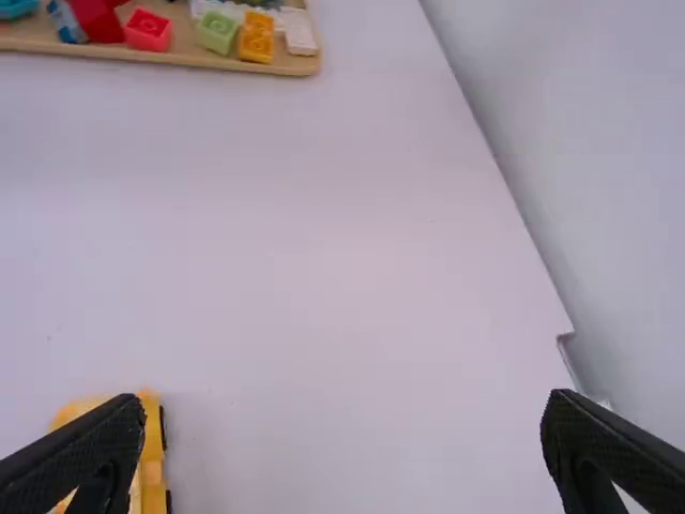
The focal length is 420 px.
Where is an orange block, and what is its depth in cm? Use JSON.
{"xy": [255, 42], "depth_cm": 42.1}
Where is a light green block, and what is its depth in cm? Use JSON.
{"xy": [217, 29], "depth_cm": 41.3}
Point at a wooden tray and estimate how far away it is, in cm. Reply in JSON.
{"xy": [32, 32], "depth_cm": 36.5}
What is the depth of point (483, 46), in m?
0.535
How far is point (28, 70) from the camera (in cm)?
35.2
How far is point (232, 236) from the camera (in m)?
0.344
